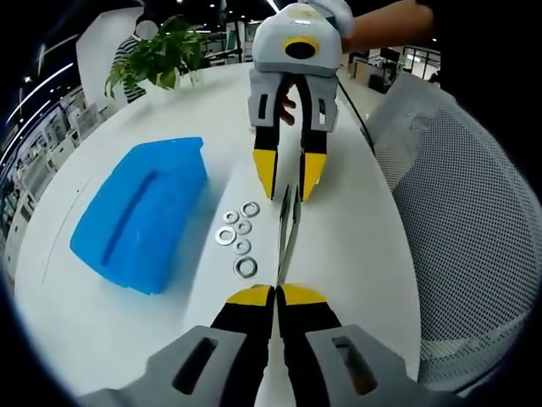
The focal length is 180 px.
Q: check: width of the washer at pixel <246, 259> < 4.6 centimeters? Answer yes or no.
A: Yes.
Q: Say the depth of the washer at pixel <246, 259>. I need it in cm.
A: Its depth is about 14.5 centimeters.
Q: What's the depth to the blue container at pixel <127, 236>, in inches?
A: The blue container at pixel <127, 236> sits about 6.0 inches away.
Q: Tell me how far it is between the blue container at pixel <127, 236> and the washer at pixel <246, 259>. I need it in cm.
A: Looks like 14.6 centimeters.
